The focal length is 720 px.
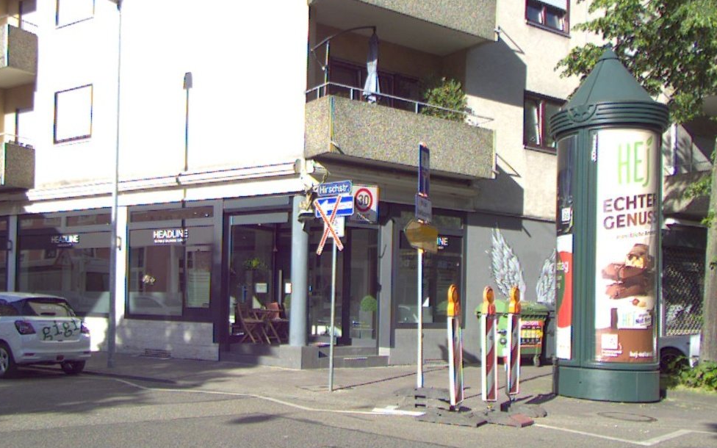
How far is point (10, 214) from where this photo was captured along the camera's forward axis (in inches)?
735

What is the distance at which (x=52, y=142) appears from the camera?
18.2 meters

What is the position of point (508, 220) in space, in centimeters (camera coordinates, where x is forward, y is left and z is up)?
(1847, -356, 5)

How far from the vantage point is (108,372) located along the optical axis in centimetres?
1286

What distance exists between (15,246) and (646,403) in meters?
15.4

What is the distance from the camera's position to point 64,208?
17.6m

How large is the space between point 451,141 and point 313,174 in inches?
130

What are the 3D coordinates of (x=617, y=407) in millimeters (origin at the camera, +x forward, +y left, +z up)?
(10959, -3662, -2560)

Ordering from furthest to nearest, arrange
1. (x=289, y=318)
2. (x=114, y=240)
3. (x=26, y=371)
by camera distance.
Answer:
(x=114, y=240), (x=289, y=318), (x=26, y=371)

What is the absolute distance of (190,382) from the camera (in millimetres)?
11855

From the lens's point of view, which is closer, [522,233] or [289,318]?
[289,318]

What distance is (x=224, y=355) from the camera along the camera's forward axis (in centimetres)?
1504

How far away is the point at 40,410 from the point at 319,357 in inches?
279

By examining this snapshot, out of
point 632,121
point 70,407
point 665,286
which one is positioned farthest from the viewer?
point 665,286

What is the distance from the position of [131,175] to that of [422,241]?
9.19 meters

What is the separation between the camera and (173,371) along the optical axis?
1321 cm

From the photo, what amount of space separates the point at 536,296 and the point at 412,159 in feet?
19.0

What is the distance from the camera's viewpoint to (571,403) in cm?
1120

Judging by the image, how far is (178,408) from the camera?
9.03 m

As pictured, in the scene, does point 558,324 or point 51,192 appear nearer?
point 558,324

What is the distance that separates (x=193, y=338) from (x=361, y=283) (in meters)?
6.37

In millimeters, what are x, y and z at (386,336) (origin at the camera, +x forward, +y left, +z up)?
(15771, -570, -2325)

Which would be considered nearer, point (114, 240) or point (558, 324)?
point (558, 324)
